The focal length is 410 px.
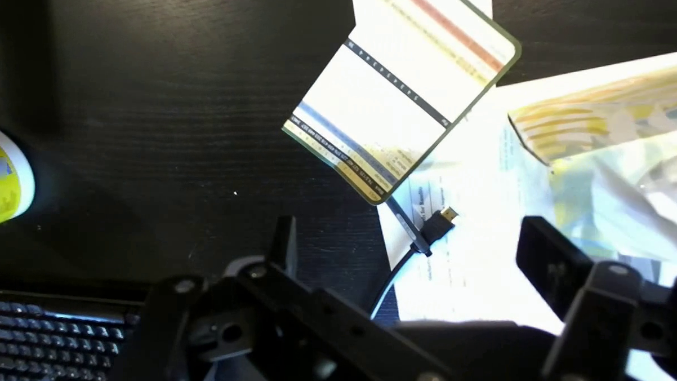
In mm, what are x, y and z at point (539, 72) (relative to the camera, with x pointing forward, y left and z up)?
(301, -145, 85)

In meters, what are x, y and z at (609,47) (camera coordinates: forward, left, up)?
(0.286, -0.185, 0.098)

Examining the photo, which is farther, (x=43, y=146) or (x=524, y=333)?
(x=43, y=146)

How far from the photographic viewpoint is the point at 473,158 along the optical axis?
0.33m

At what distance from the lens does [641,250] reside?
0.632ft

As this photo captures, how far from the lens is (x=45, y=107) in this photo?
406 mm

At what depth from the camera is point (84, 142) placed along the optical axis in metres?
0.41

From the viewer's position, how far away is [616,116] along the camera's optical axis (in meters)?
0.21

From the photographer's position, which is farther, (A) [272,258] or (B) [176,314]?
(A) [272,258]

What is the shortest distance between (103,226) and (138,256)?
0.05 meters

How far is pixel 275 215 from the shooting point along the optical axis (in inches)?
15.36

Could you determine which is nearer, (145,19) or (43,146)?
(145,19)

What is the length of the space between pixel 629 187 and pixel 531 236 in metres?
0.07

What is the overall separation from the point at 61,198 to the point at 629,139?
499mm

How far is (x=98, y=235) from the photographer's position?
0.45 m

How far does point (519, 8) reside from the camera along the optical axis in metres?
0.29

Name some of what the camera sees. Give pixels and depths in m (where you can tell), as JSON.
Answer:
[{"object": "cable plug", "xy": [440, 228]}, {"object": "keyboard", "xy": [49, 338], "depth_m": 0.472}]

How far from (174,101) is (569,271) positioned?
34.5cm
